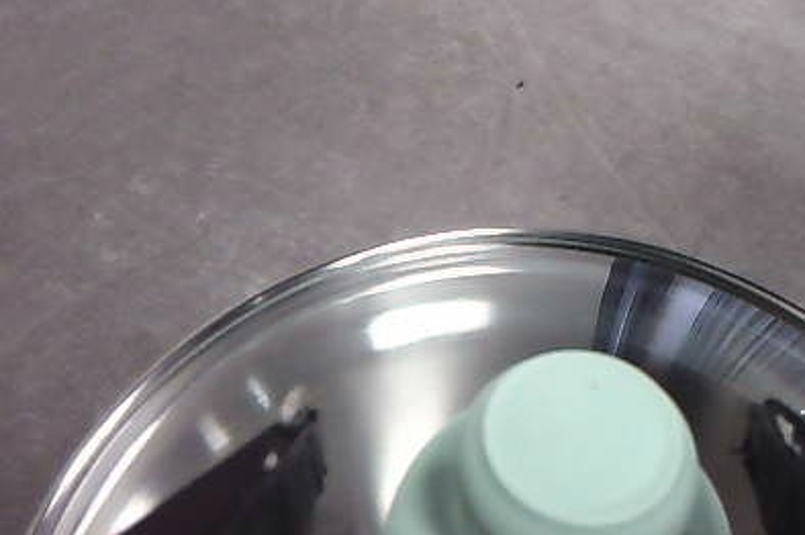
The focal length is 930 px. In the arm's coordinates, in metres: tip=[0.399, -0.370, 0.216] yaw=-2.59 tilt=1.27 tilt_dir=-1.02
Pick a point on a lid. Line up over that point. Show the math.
Lid: at (385, 337)
Spot straight below the gripper: (545, 434)
Error right in the picture ≈ -0.032 m
Error up in the picture ≈ 0.054 m
Picture right, in the arm's axes = (cos(yaw), sin(yaw)) = (cos(-2.59), sin(-2.59)) = (-0.852, -0.524)
Picture up, in the arm's axes = (-sin(yaw), cos(yaw)) = (0.524, -0.852)
Move = error right × picture right + error up × picture up = -0.032 × (-0.852, -0.524) + 0.054 × (0.524, -0.852) = (0.056, -0.029) m
Target = tip + move = (0.399, -0.370) + (0.056, -0.029) = (0.455, -0.399) m
Distance to move = √(0.056² + (-0.029)²) = 0.063 m
Lined up already (within 0.02 m)? 0.063 ≥ 0.02, so no
